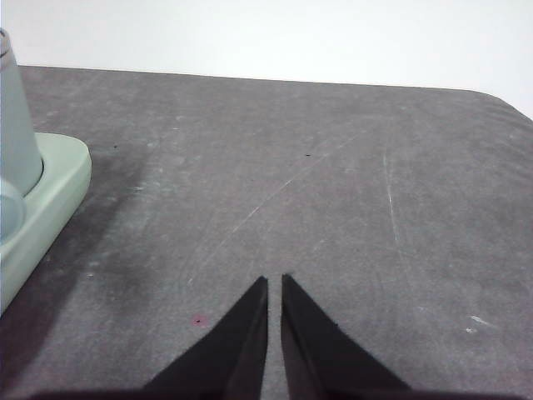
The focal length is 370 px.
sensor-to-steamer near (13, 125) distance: 0.238 metres
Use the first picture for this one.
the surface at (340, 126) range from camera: 0.529 metres
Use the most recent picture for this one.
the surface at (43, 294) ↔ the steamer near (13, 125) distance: 0.114 metres
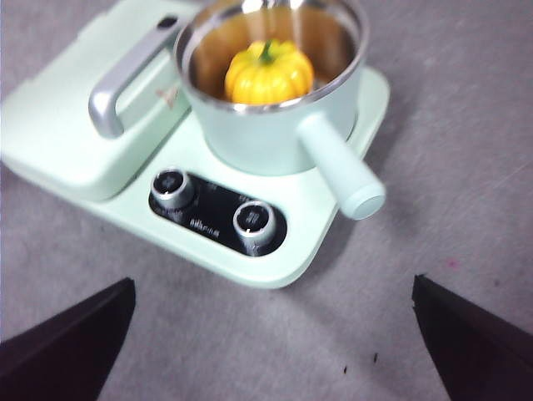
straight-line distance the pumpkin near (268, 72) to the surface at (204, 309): 0.219 metres
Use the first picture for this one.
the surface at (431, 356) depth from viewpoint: 0.238 metres
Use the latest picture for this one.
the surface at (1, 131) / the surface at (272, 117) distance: 0.279 metres
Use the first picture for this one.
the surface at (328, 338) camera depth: 0.082 metres
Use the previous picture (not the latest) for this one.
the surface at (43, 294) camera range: 0.257 metres
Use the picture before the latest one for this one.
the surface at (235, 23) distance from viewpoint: 0.630 metres
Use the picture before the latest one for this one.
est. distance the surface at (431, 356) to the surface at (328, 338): 0.192 metres
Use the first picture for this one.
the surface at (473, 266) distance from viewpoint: 0.309 metres
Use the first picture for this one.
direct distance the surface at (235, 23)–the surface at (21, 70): 0.376 metres
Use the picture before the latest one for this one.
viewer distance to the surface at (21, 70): 0.644 metres
